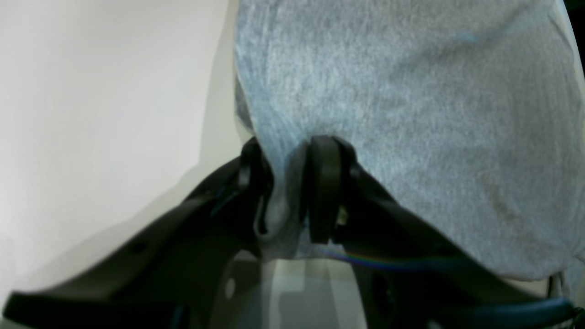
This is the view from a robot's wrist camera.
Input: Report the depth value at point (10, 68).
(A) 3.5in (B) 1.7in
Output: A
